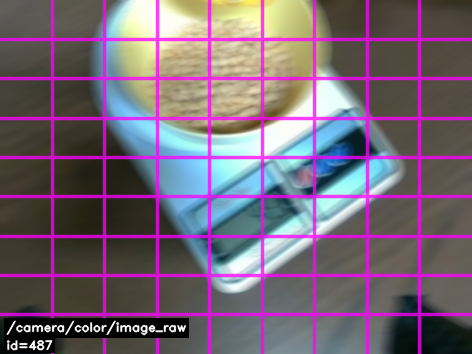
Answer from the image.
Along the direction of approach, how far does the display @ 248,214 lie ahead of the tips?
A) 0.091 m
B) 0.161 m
B
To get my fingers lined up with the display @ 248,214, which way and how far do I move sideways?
right 0.018 m
